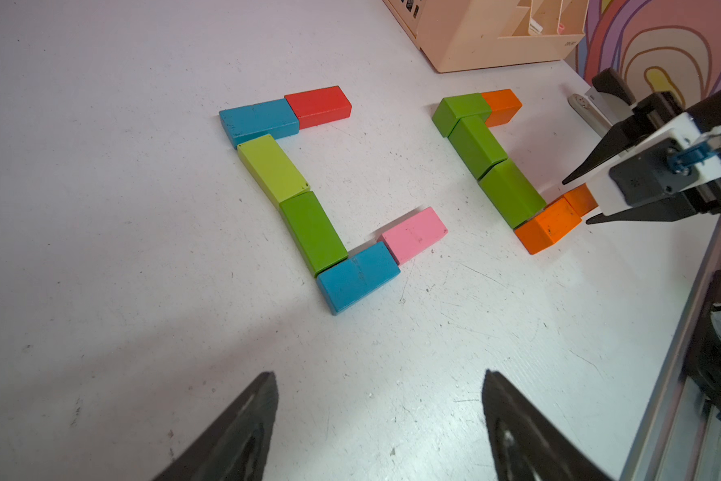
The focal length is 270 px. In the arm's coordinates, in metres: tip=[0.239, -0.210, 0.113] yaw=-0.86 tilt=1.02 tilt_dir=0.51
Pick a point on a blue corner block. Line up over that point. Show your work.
Blue corner block: at (364, 272)
Spot straight below the gripper: (331, 393)
Gap right in the picture ~ 0.016 m
Gap up in the picture ~ 0.076 m
Picture right, in the arm's axes = (cos(yaw), sin(yaw)) = (cos(-0.86), sin(-0.86)) = (0.652, -0.758)
Picture up, in the arm's axes = (-sin(yaw), cos(yaw)) = (0.758, 0.652)
Move = gap right * picture right + gap up * picture up = 0.016 * (0.652, -0.758) + 0.076 * (0.758, 0.652) = (0.068, 0.037) m
New position = tip + move = (0.239, -0.210) + (0.068, 0.037) = (0.307, -0.173) m
Distance to move = sqrt(0.068**2 + 0.037**2) = 0.077 m
Already lined up (within 0.02 m)? 0.077 >= 0.02, so no
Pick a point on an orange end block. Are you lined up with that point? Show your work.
Orange end block: at (580, 198)
Spot straight below the gripper: (331, 393)
Gap right in the picture ~ 0.247 m
Gap up in the picture ~ 0.172 m
Picture right, in the arm's axes = (cos(yaw), sin(yaw)) = (cos(-0.86), sin(-0.86)) = (0.652, -0.758)
Picture up, in the arm's axes = (-sin(yaw), cos(yaw)) = (0.758, 0.652)
Move = gap right * picture right + gap up * picture up = 0.247 * (0.652, -0.758) + 0.172 * (0.758, 0.652) = (0.291, -0.075) m
New position = tip + move = (0.239, -0.210) + (0.291, -0.075) = (0.530, -0.285) m
Distance to move = sqrt(0.291**2 + (-0.075)**2) = 0.301 m
Lined up (within 0.02 m)? 0.301 >= 0.02, so no
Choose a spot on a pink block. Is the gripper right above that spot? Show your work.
Pink block: at (410, 237)
Spot straight below the gripper: (331, 393)
Gap right in the picture ~ 0.055 m
Gap up in the picture ~ 0.110 m
Picture right, in the arm's axes = (cos(yaw), sin(yaw)) = (cos(-0.86), sin(-0.86)) = (0.652, -0.758)
Picture up, in the arm's axes = (-sin(yaw), cos(yaw)) = (0.758, 0.652)
Move = gap right * picture right + gap up * picture up = 0.055 * (0.652, -0.758) + 0.110 * (0.758, 0.652) = (0.119, 0.030) m
New position = tip + move = (0.239, -0.210) + (0.119, 0.030) = (0.358, -0.180) m
Distance to move = sqrt(0.119**2 + 0.030**2) = 0.123 m
Lined up (within 0.02 m)? 0.123 >= 0.02, so no
